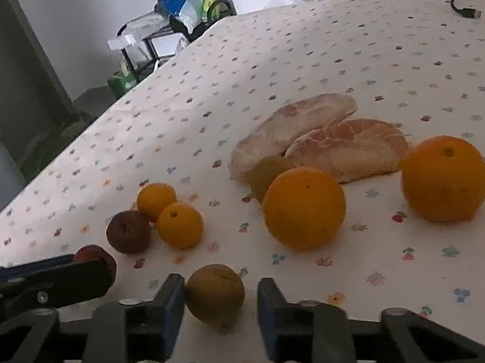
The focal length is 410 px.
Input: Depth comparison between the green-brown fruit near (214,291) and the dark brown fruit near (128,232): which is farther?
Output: dark brown fruit
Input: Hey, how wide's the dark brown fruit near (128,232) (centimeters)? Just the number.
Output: 2.7
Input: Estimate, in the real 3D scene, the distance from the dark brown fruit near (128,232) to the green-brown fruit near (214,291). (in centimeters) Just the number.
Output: 9.3
